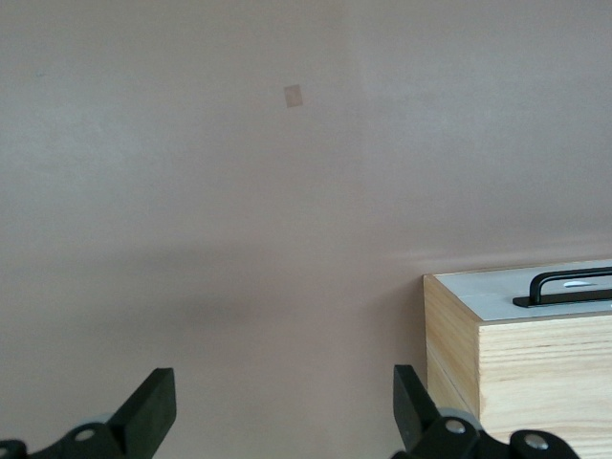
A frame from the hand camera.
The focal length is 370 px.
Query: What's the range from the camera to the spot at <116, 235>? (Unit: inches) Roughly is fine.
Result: 23 in
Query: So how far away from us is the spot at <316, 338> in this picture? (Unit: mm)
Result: 600 mm
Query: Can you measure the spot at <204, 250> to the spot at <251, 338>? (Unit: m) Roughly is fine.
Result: 0.16 m
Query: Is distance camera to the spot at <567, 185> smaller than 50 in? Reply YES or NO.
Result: YES
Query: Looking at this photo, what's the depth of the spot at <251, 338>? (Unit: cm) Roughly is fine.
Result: 60 cm
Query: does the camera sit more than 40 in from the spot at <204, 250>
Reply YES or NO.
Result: NO
